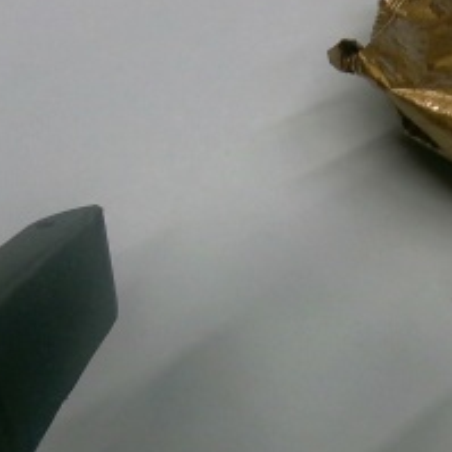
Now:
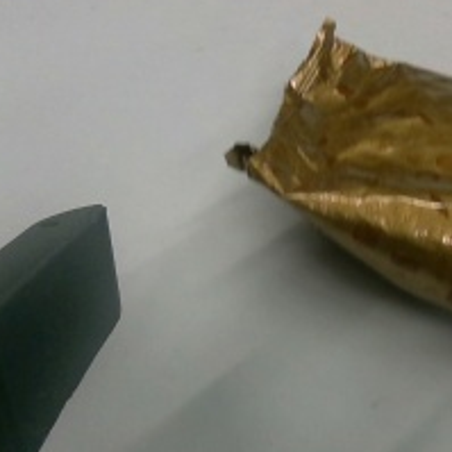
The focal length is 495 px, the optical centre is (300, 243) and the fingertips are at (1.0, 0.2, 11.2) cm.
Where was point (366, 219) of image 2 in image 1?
out of view
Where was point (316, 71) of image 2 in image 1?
out of view
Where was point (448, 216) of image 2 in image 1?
out of view
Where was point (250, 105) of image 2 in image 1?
[334, 24]
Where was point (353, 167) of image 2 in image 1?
out of view
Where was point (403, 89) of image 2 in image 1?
out of view
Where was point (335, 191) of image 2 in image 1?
[439, 89]
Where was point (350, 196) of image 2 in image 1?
out of view
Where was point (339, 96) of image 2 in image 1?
[431, 14]
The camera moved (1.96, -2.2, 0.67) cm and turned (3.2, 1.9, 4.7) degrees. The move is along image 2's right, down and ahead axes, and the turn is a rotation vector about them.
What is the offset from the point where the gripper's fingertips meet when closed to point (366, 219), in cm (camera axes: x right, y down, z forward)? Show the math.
Same point in image 1: out of view, so can't triangulate
Depth ≈ 12.4 cm
Right of the camera = (x − centre x) × depth / focal length = (366 − 300) × 12.4 / 495 = 1.7 cm
Down from the camera = (y − centre y) × depth / focal length = (219 − 243) × 12.4 / 495 = -0.6 cm
Offset = (right, down, depth) − fingertips = (1.7, -0.6, 12.4) − (1.0, 0.2, 11.2) = (0.7, -0.8, 1.2) cm
Would closing now pinch that exact spot? maybe
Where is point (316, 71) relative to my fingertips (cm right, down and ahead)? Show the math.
Same point in image 1: out of view, so can't triangulate
Depth ≈ 15.7 cm
Right of the camera = (x − centre x) × depth / focal length = (316 − 300) × 15.7 / 495 = 0.5 cm
Down from the camera = (y − centre y) × depth / focal length = (71 − 243) × 15.7 / 495 = -5.5 cm
Offset = (right, down, depth) − fingertips = (0.5, -5.5, 15.7) − (1.0, 0.2, 11.2) = (-0.5, -5.7, 4.5) cm
Would closing now pinch that exact spot? no
